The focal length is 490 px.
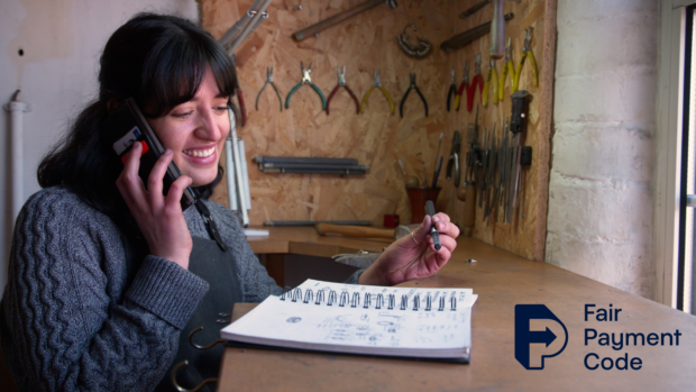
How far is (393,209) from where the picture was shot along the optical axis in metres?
2.55

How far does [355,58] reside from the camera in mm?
2471

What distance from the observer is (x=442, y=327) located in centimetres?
63

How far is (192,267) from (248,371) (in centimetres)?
57

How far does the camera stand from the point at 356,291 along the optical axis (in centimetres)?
78

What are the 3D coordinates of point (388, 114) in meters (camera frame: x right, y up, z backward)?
(0.21, 0.42, -2.52)

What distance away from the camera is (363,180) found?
2518 mm

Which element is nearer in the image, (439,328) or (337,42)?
(439,328)

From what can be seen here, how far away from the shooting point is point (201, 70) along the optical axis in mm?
948

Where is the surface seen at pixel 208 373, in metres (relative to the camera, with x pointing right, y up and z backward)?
(-0.27, -0.34, -0.93)

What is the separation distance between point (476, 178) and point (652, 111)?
2.48ft

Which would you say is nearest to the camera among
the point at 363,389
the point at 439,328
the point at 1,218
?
the point at 363,389

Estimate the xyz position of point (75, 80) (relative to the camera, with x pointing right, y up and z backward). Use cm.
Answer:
(-115, 49, -206)

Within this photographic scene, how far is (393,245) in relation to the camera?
110 centimetres

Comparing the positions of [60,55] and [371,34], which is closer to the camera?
[60,55]

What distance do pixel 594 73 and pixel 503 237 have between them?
2.15ft

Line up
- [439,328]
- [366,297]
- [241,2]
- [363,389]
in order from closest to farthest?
[363,389] < [439,328] < [366,297] < [241,2]

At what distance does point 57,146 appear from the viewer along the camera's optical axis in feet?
3.36

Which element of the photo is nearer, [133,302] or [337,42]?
[133,302]

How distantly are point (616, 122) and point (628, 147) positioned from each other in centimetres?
8

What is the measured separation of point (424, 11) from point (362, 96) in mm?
545

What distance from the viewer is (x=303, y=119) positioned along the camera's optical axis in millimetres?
2438

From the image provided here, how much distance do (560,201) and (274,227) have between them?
4.51 feet
